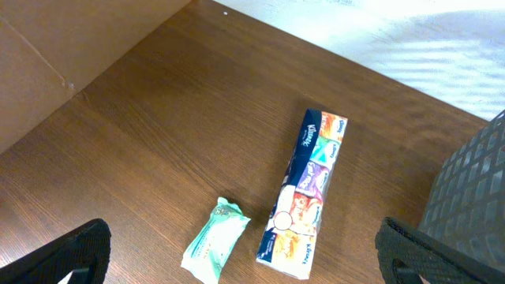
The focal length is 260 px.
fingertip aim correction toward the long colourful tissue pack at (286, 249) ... Right: 0.046 metres, down: 0.213 metres.
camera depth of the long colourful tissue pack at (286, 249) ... 0.349 metres.
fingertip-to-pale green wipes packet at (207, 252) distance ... 0.311 metres.
